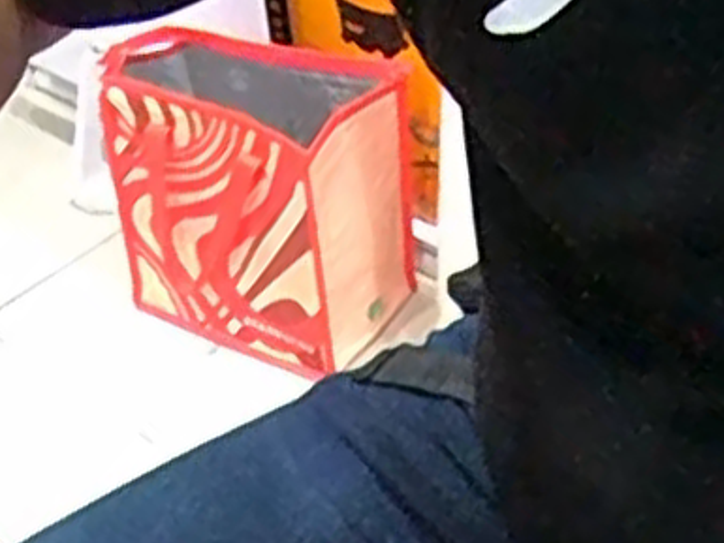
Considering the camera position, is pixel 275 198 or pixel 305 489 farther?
pixel 275 198

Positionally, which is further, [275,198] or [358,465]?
[275,198]

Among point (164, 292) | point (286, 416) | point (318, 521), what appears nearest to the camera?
point (318, 521)

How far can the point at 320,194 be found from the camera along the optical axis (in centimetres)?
122.0

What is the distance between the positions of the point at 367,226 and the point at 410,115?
131mm

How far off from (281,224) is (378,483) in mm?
777

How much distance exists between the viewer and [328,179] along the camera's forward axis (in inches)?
48.17

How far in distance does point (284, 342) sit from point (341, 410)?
2.715ft

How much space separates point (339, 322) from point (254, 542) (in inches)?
32.19

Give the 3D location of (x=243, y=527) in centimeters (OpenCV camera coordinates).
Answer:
(-4.9, 10.5, 50.4)

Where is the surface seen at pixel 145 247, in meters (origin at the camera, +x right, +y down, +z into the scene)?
(-0.242, -0.027, 1.377)

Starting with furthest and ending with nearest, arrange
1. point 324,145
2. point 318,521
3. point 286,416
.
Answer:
point 324,145 > point 286,416 > point 318,521

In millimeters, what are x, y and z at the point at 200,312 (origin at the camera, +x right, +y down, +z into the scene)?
(-184, 47, 1406)

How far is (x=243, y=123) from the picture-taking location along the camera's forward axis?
1.237 meters

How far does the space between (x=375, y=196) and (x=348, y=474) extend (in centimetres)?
83.8

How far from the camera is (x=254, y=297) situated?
1355mm

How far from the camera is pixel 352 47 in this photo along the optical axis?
1.349m

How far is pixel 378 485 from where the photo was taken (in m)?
0.494

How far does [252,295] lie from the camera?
4.450ft

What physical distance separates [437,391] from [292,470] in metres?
0.069

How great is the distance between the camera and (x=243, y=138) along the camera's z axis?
122.4 centimetres

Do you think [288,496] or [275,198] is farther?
[275,198]

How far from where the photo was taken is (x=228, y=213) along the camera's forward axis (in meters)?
1.296
